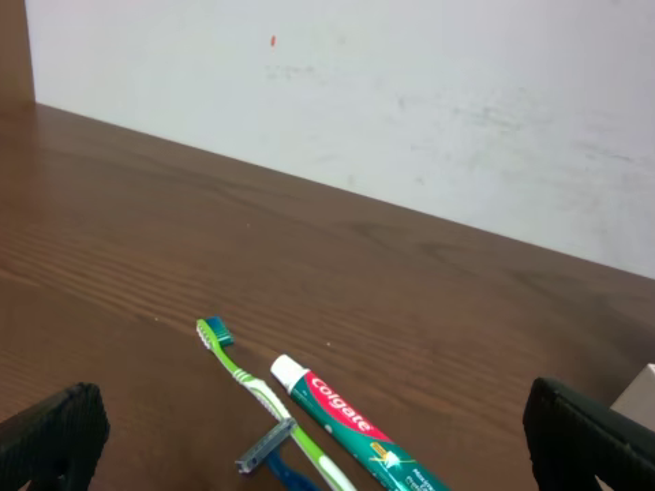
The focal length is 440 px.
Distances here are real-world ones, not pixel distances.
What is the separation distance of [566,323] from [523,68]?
0.951 feet

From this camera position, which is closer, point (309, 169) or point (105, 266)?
point (105, 266)

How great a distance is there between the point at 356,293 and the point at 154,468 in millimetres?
237

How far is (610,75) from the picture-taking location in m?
0.508

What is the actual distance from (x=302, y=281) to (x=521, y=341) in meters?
0.213

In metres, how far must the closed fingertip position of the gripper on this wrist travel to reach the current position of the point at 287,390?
0.223

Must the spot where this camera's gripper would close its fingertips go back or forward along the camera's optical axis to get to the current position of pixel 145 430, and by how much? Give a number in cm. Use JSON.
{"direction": "forward", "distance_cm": 16.4}

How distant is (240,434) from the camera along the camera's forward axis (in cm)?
27.1

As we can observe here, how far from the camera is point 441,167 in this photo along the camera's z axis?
0.590 m

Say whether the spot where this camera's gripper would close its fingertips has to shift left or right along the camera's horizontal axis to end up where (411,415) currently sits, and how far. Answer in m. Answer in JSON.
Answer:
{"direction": "right", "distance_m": 0.065}

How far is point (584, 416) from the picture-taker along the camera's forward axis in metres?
0.078

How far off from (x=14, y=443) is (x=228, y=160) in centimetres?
59.2

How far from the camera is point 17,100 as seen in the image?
62.3 centimetres

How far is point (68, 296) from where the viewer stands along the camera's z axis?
0.336m

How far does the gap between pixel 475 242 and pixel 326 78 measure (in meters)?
0.283

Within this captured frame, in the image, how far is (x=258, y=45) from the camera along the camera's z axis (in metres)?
0.557

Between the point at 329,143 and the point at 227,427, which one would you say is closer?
the point at 227,427

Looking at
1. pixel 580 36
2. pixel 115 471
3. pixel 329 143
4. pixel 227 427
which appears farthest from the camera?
pixel 329 143

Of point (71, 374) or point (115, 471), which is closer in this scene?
point (115, 471)

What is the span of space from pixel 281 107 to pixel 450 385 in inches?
16.12

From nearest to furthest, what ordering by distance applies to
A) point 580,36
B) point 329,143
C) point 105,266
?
point 105,266
point 580,36
point 329,143

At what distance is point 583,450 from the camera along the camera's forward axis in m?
0.078

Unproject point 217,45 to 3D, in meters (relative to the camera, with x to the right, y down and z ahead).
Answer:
(-0.143, -0.259, 0.566)

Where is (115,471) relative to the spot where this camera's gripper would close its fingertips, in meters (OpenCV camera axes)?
(-0.110, 0.089, 0.139)

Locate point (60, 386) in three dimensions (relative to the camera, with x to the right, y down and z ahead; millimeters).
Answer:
(-168, 89, 269)

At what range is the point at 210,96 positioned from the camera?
1.964ft

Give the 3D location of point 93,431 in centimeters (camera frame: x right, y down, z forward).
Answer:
(-4.8, 3.8, 8.8)
